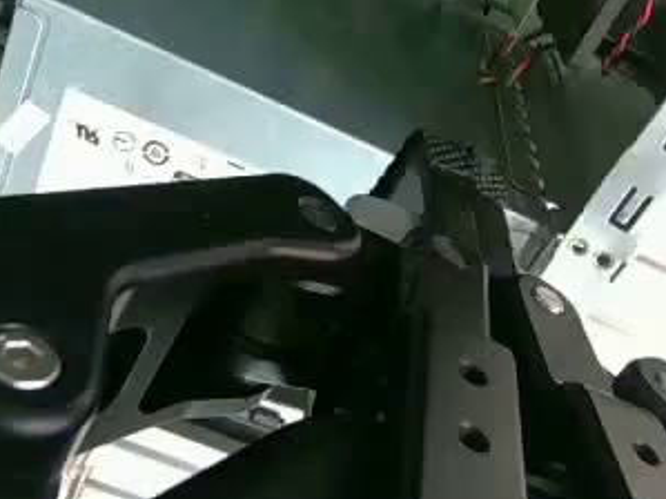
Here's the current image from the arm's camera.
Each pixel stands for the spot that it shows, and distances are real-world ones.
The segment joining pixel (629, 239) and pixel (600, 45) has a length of 5 cm.
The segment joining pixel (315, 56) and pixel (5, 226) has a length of 16 cm.
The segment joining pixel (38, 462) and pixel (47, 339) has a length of 1 cm.
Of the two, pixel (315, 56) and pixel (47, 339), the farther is pixel (315, 56).
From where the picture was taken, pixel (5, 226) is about 9 cm away.
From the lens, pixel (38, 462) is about 7 cm away.
